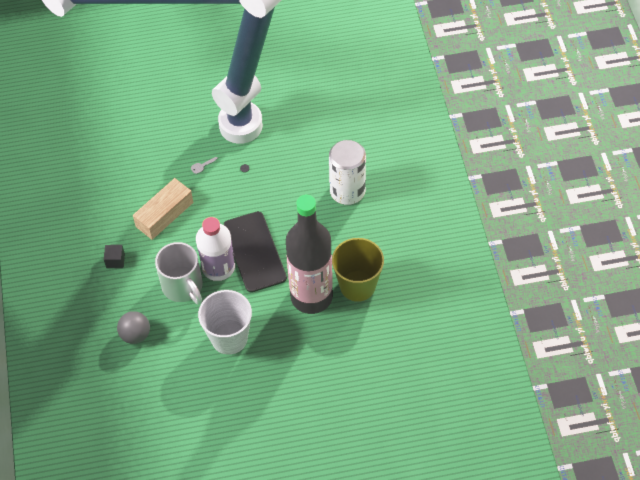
distance between the mug near x=179, y=272 and the can near x=347, y=172: 35 cm
the can near x=347, y=172 camera distance: 230 cm
depth to pixel x=419, y=376: 221 cm
the bottle near x=215, y=250 depth estimate: 223 cm
sensor-to-phone near x=255, y=252 distance: 234 cm
the mug near x=179, y=272 camera range: 232 cm
pixel x=183, y=300 depth: 229 cm
